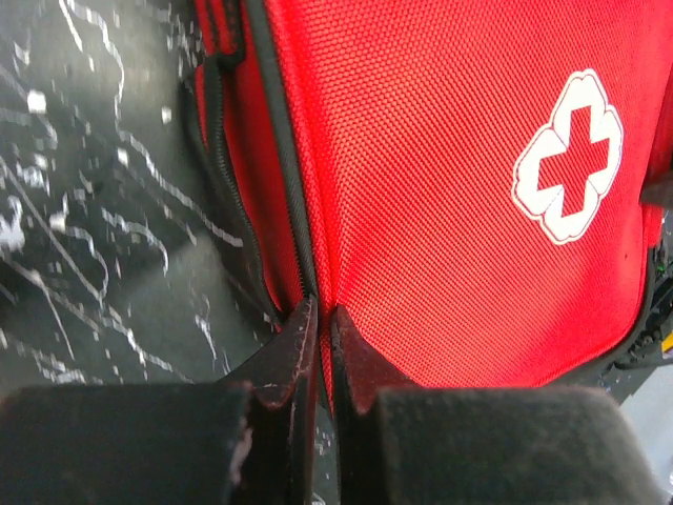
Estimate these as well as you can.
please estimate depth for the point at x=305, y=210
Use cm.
Its depth is about 13.5 cm.

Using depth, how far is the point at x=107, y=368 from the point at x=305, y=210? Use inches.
Approximately 5.7 in.

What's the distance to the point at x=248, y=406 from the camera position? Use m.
0.039 m.

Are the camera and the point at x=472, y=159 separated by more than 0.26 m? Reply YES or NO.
NO

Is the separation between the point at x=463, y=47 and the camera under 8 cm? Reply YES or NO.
NO

